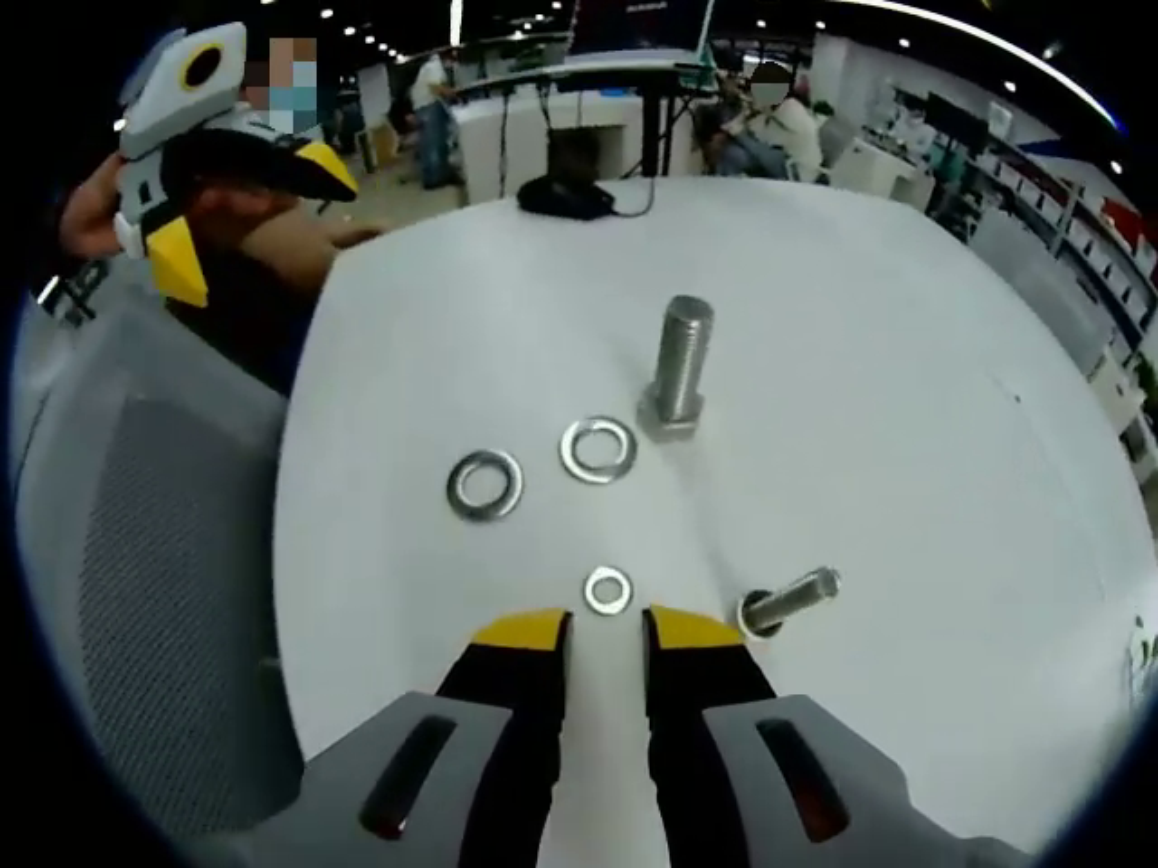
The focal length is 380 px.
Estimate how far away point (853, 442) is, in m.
0.177
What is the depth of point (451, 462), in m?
0.178
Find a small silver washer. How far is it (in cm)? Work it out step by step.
Location: (588, 425)
Edge pixels: (560, 450), (635, 450)
Span in the image = 635 - 560 = 75 px
Physical span ≈ 3.5 cm
Depth = focal length × physical span / span in the image = 380 × 3.5 / 75 = 17.7 cm
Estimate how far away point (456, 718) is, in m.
0.051
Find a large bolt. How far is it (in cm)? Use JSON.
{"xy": [673, 402], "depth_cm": 16.8}
